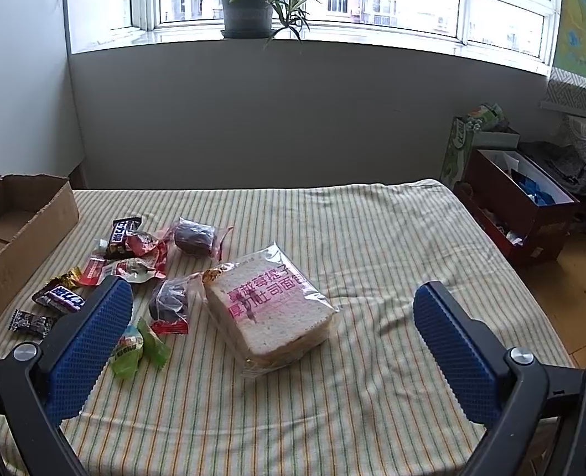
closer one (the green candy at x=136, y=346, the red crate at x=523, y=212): The green candy
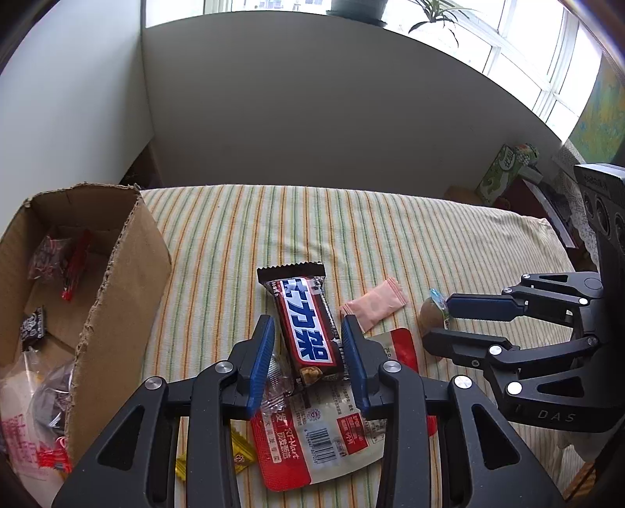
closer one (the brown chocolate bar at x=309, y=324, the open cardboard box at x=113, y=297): The open cardboard box
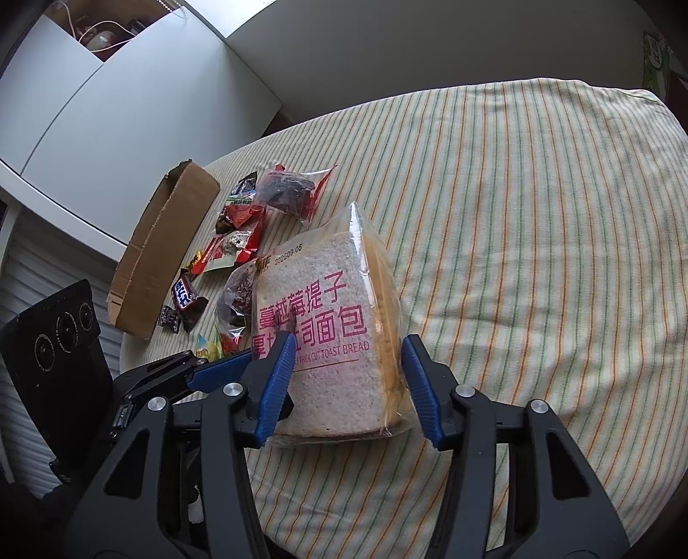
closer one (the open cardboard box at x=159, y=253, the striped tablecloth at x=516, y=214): The striped tablecloth
